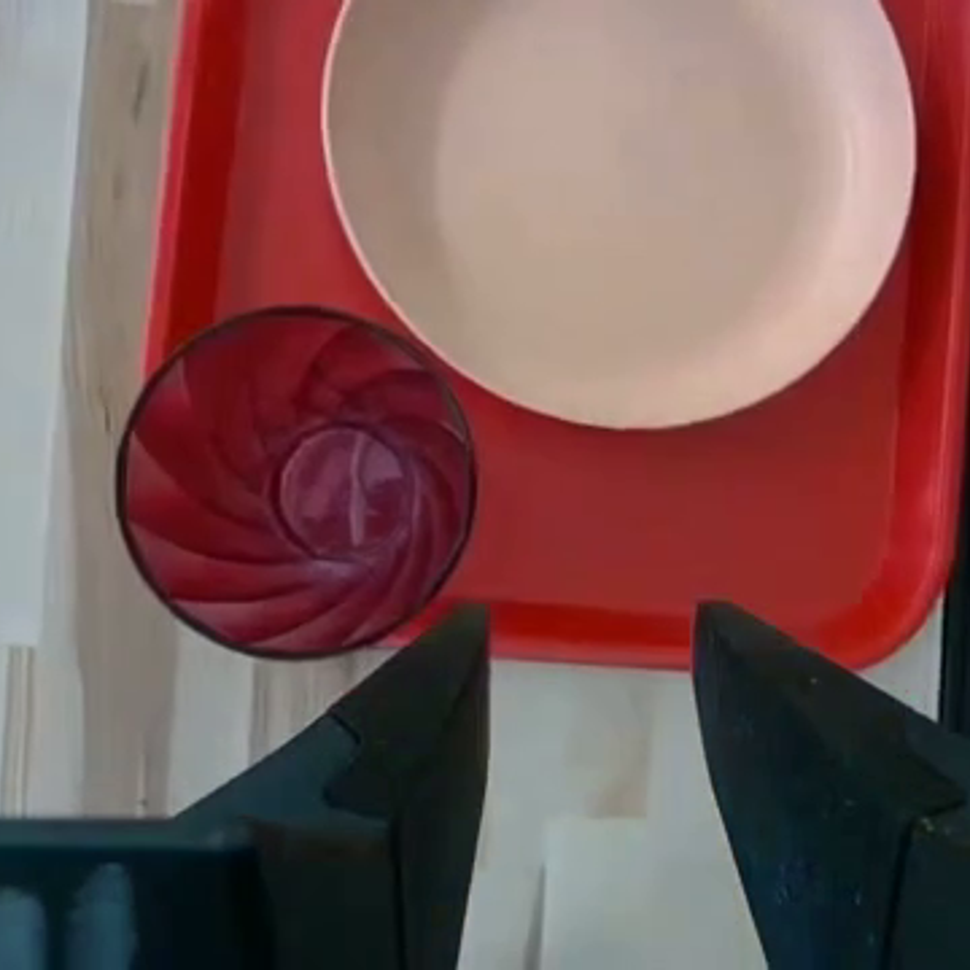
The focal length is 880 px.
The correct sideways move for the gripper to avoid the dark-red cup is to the right.
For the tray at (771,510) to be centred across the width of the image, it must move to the left.
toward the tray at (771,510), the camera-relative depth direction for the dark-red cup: farther
